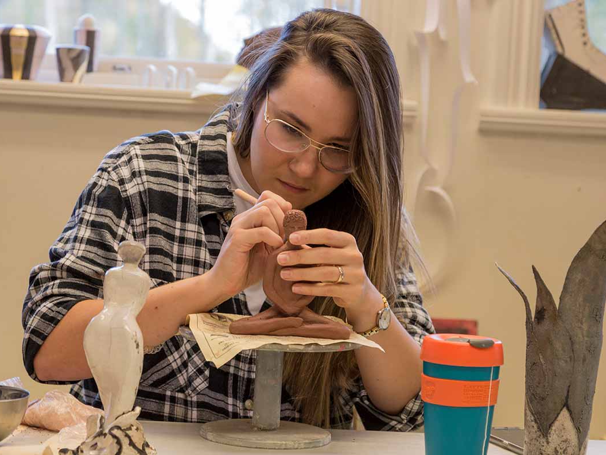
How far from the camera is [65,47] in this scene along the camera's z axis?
2487mm

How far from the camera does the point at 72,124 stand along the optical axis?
242 cm

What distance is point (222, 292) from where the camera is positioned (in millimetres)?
1295

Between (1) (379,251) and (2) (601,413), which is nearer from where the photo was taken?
(1) (379,251)

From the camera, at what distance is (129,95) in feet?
7.87

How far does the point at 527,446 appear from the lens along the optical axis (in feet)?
3.76

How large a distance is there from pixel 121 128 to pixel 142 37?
37 centimetres

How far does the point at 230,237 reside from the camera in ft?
4.15

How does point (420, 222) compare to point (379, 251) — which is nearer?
point (379, 251)

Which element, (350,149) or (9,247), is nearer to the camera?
(350,149)

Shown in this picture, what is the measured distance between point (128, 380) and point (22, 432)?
0.33 metres

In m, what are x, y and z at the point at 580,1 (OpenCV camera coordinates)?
(0.84, -0.69, 2.61)

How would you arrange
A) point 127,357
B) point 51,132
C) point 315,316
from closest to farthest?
point 127,357 → point 315,316 → point 51,132

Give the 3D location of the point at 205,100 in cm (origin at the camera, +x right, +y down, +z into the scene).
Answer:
(-27, -36, 240)

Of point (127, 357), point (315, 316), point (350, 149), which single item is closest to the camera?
point (127, 357)

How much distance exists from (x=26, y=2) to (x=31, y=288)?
4.68ft

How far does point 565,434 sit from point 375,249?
579mm

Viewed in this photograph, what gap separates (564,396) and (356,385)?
59 cm

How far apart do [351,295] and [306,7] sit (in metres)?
1.56

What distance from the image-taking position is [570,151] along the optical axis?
8.41 feet

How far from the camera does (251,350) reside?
159 cm

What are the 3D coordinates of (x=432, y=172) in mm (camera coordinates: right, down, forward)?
(379, -160, 2494)

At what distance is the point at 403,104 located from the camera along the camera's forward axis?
8.05ft
